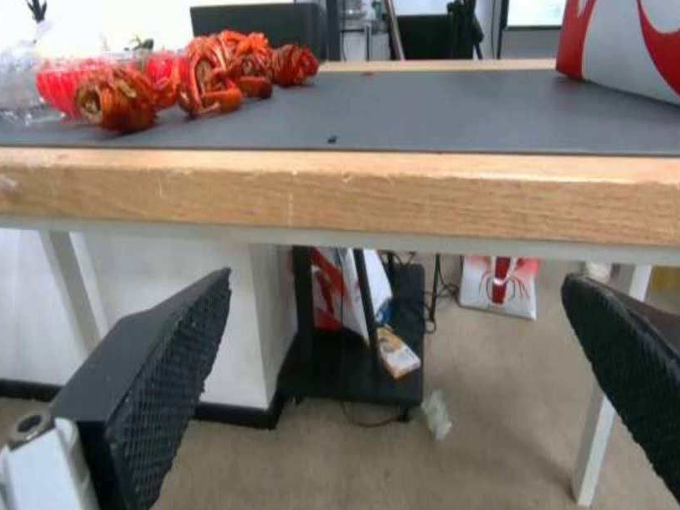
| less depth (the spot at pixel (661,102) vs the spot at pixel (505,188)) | spot at pixel (505,188) |
